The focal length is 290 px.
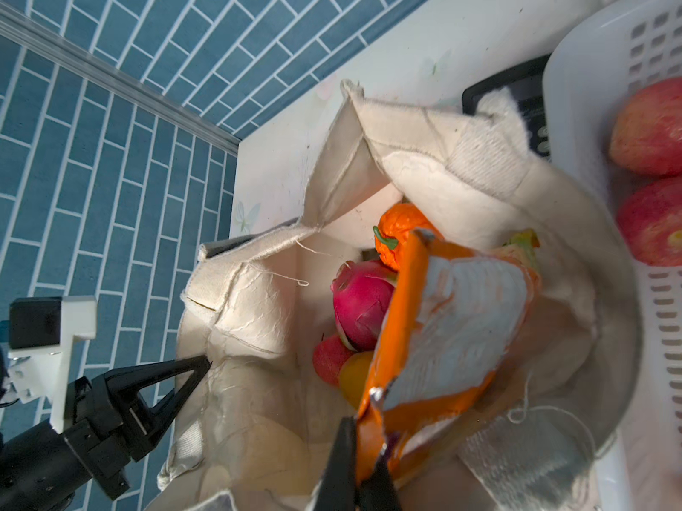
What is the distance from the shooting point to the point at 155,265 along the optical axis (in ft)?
2.085

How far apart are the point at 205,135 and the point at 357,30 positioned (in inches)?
17.67

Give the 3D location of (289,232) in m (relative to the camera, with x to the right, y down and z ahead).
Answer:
(-0.033, -0.013, 0.192)

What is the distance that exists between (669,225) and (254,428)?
346 mm

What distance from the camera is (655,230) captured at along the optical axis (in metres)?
0.186

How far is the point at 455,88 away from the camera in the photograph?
1.242 feet

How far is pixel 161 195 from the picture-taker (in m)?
0.668

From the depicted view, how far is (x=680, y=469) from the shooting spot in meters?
0.185

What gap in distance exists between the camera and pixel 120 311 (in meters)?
0.575

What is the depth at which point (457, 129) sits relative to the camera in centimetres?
14.9

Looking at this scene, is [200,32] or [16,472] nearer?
[16,472]

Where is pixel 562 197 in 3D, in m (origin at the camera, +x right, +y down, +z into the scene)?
(0.106, -0.026, 0.135)

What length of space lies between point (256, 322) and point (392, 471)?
0.203 m

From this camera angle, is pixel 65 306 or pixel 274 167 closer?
pixel 65 306

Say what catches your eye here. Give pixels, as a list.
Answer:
- orange candy packet (459, 327)

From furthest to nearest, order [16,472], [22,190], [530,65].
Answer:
1. [22,190]
2. [530,65]
3. [16,472]

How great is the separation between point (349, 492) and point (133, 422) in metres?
0.249

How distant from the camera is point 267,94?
66.4 centimetres
